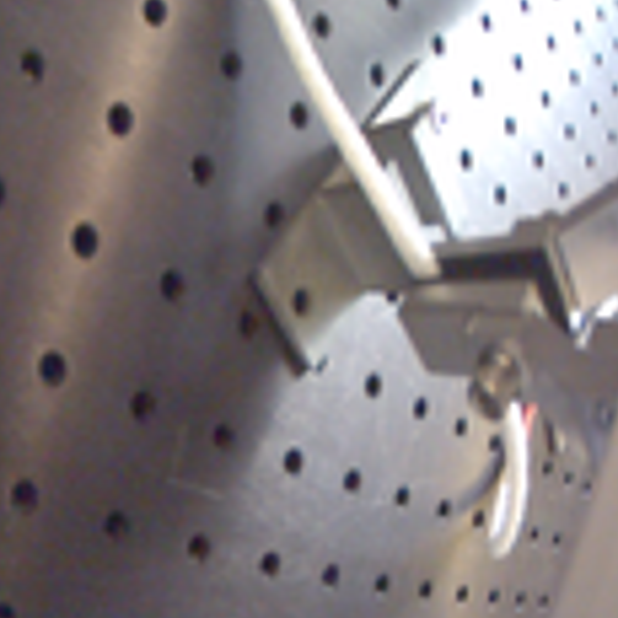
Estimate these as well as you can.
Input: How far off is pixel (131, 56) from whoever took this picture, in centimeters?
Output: about 13.7 centimeters
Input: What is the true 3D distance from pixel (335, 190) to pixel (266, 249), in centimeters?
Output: about 2.4 centimeters
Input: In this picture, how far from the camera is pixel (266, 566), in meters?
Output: about 0.171 meters
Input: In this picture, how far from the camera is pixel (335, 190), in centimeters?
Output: about 16.4 centimeters
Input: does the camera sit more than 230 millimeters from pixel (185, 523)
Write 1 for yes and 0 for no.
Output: 0
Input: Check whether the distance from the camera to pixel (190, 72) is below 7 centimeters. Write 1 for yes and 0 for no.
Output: 0
